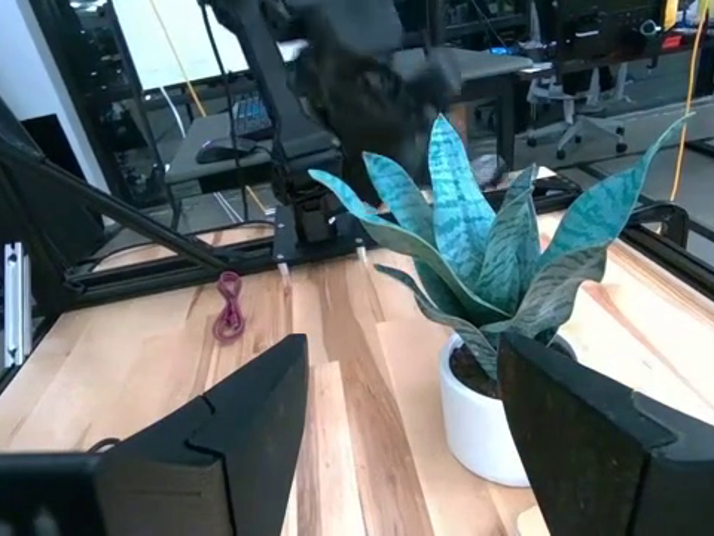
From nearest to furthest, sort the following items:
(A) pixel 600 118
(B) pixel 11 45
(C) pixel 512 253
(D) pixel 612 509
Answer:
(D) pixel 612 509, (C) pixel 512 253, (B) pixel 11 45, (A) pixel 600 118

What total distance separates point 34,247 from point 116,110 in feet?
10.727

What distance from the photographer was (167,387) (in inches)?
18.67

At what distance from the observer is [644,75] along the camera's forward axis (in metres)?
3.352

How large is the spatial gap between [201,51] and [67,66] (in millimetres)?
1115

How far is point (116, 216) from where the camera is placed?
604 mm

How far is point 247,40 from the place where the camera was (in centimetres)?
58.6

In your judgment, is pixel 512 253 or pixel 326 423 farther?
pixel 326 423

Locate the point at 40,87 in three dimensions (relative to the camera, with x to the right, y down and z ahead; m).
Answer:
(-1.976, -1.130, 3.005)

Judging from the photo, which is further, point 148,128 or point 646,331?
point 148,128

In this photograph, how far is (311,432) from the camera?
394mm

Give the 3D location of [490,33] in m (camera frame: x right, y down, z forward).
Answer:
(0.956, -1.679, 3.427)

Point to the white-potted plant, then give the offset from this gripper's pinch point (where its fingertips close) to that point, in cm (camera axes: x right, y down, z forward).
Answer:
[503, 283], offset (7.2, -1.0, 16.5)

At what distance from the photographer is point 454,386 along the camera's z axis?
1.029 ft

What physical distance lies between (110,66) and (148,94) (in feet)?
1.514

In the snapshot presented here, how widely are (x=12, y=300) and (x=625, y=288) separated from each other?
0.697 meters

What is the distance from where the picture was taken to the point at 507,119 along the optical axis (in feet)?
8.500

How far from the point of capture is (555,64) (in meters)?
2.105
